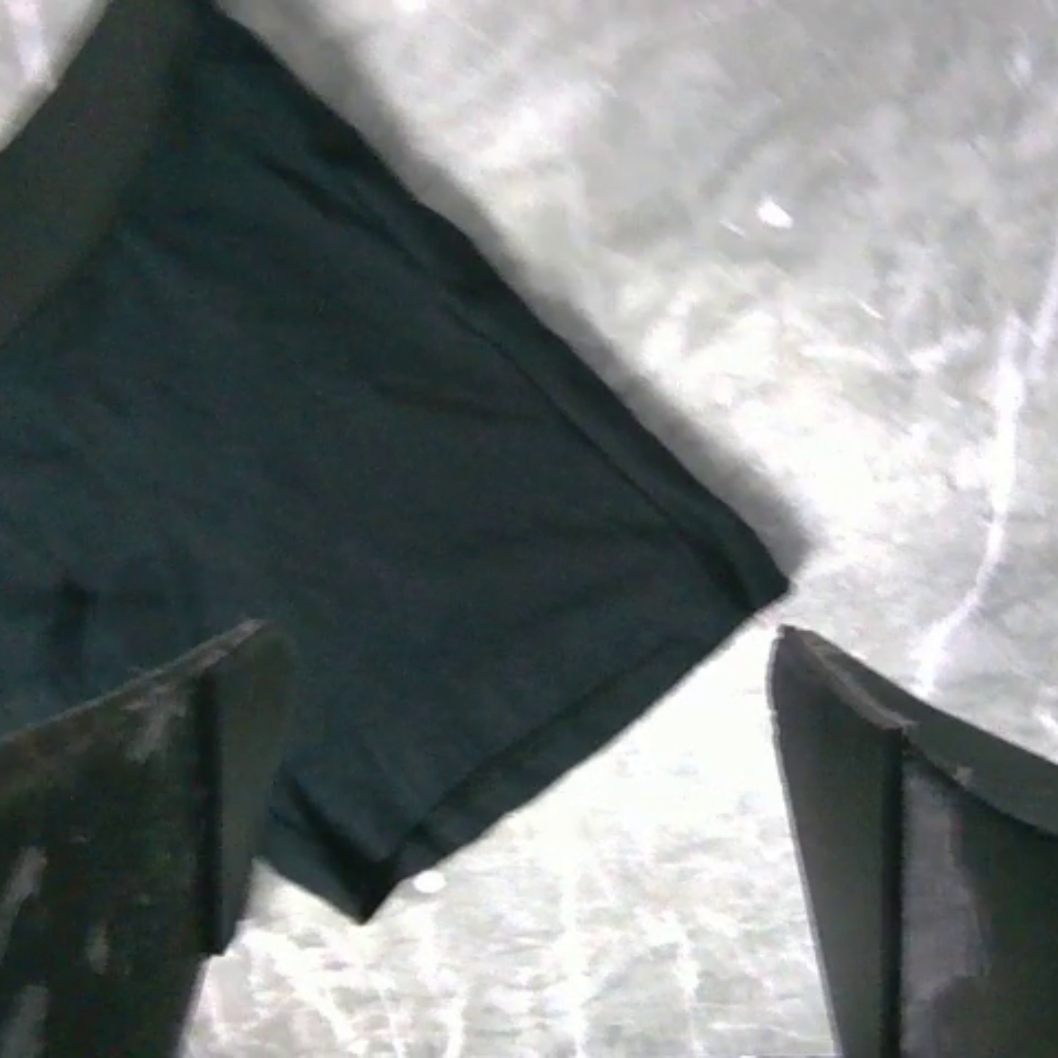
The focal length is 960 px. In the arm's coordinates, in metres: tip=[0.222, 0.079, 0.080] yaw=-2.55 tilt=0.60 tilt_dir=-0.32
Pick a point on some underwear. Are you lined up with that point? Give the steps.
Underwear: at (203, 406)
Where the gripper would land if it went straight down: (671, 491)
Gap right in the image: about -0.129 m
Gap up in the image: about 0.006 m
Image right, in the arm's axes = (cos(yaw), sin(yaw)) = (cos(-2.55), sin(-2.55)) = (-0.830, -0.558)
Image up, in the arm's axes = (-sin(yaw), cos(yaw)) = (0.558, -0.830)
Move = gap right * image right + gap up * image up = -0.129 * (-0.830, -0.558) + 0.006 * (0.558, -0.830) = (0.110, 0.067) m
Target = tip + move = (0.222, 0.079) + (0.110, 0.067) = (0.332, 0.146) m
Distance to move = sqrt(0.110^2 + 0.067^2) = 0.129 m
Lined up (within 0.02 m)? 0.129 >= 0.02, so no
